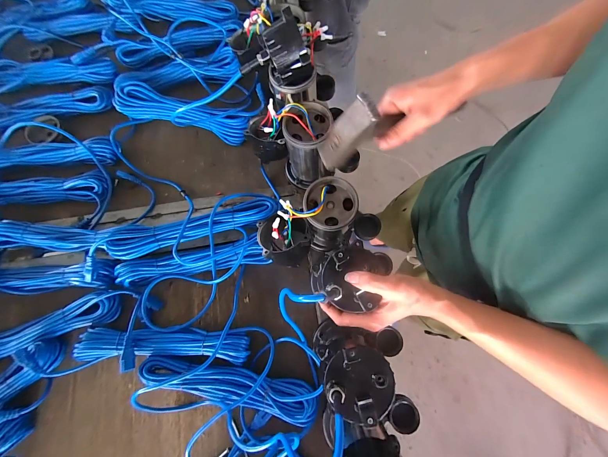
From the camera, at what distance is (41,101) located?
2.255 ft

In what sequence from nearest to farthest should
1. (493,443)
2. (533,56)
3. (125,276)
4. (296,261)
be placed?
(533,56) → (296,261) → (125,276) → (493,443)

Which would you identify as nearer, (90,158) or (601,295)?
(601,295)

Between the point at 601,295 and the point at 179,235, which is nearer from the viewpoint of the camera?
the point at 601,295

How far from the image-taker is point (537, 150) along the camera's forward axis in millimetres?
254

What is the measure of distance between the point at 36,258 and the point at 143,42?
641 mm

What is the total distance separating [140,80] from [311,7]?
0.530 m

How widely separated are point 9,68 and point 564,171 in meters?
1.238

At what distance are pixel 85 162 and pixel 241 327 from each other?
58.0 cm

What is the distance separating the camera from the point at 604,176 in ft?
0.686

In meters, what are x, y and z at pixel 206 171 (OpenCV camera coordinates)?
(-0.248, -0.144, 0.655)

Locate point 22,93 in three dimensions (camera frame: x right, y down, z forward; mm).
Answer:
(-805, -385, 735)

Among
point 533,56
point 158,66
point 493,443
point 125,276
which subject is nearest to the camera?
point 533,56

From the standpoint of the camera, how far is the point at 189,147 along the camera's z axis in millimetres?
679

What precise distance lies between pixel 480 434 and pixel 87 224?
5.522 feet

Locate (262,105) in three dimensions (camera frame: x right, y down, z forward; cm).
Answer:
(-10.5, -31.3, 65.8)

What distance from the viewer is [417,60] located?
1833 mm

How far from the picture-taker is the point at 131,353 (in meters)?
0.496

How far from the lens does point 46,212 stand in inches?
25.22

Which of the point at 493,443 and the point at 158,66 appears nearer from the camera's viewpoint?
the point at 158,66

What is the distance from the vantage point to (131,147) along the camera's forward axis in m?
0.673

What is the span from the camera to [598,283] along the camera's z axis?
0.227 meters

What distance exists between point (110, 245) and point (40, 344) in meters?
0.270
